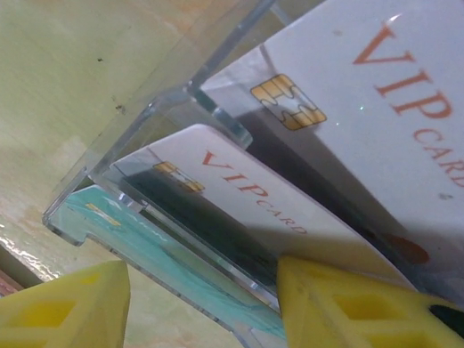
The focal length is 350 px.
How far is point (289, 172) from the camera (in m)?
0.068
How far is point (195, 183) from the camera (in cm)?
7.3
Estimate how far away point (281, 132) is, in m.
0.060
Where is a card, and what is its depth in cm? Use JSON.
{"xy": [197, 158], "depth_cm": 6.5}
